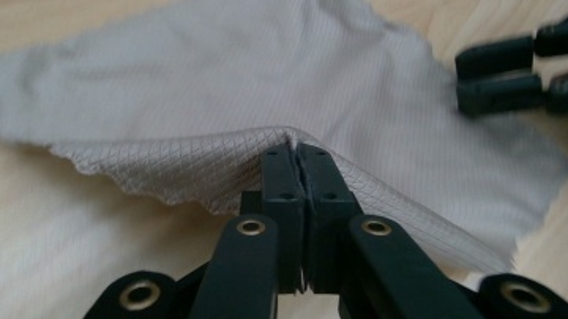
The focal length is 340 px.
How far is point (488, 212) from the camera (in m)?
0.18
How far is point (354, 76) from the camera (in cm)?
21.5
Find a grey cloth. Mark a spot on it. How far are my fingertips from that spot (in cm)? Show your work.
Where the fingertips would meet: at (288, 176), depth ≈ 11.4 cm
Grey cloth: at (267, 63), depth ≈ 20.9 cm
Forward = object depth − fingertip depth = 20.9 − 11.4 = 9.5 cm
Right of the fingertips ≈ -0.4 cm
Down from the fingertips ≈ -6.2 cm
Total distance = √(forward² + right² + down²) = √(9.5² + (-0.4)² + (-6.2)²) = 11.4 cm
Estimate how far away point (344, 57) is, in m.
0.22
